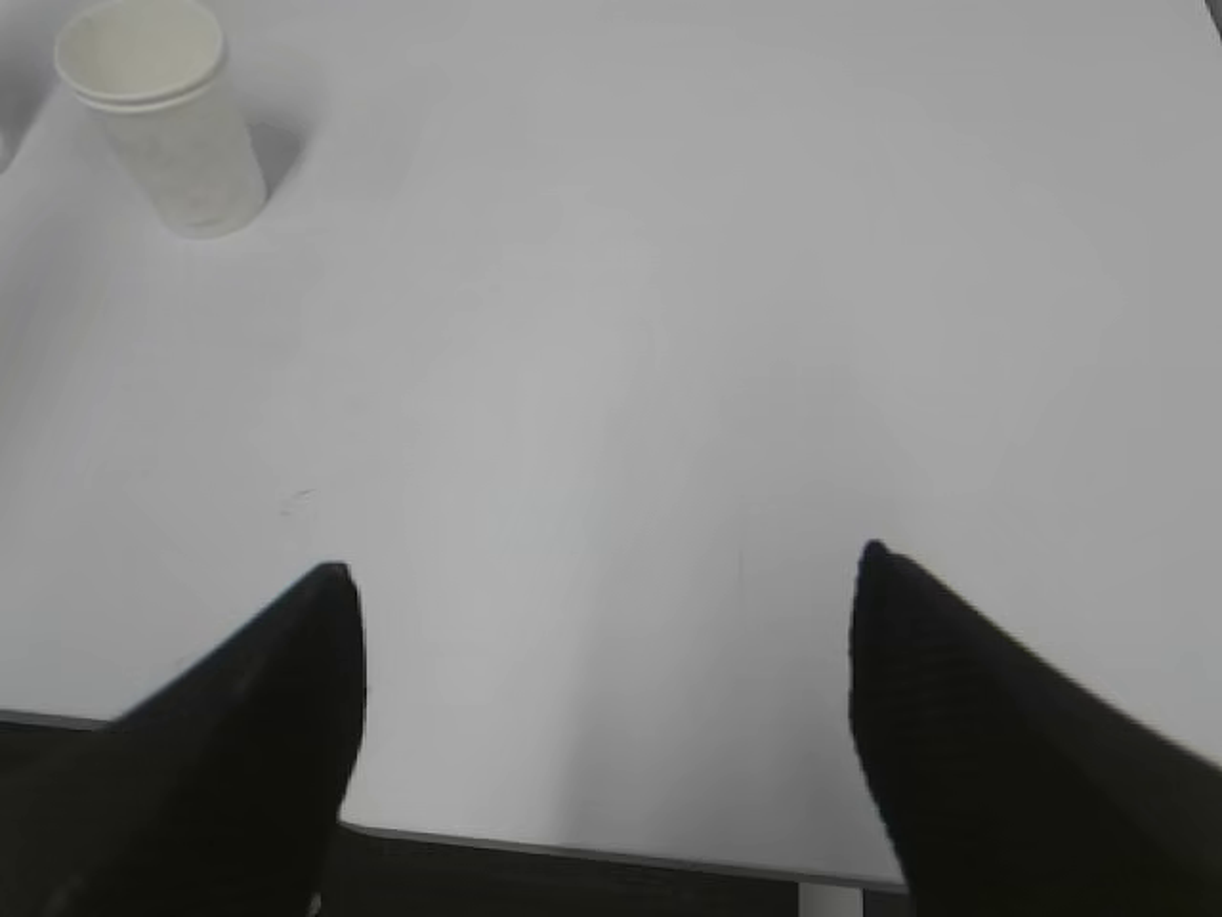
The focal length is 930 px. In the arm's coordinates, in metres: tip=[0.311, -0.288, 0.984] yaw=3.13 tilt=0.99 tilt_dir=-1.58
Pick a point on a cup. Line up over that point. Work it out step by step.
Cup: pixel (163, 115)
Going straight down, the gripper lands at: (603, 866)
Gap right in the image ≈ -0.181 m
Gap up in the image ≈ 0.283 m
Image right, in the arm's axes = (cos(yaw), sin(yaw)) = (cos(3.13), sin(3.13)) = (-1.000, 0.012)
Image up, in the arm's axes = (-sin(yaw), cos(yaw)) = (-0.012, -1.000)
Move = gap right · image right + gap up · image up = -0.181 · (-1.000, 0.012) + 0.283 · (-0.012, -1.000) = (0.178, -0.285) m
New position = tip + move = (0.311, -0.288) + (0.178, -0.285) = (0.489, -0.573) m
Length of the move = √(0.178² + (-0.285)²) = 0.336 m
Lined up to begin with (within 0.02 m)? 0.336 ≥ 0.02, so no
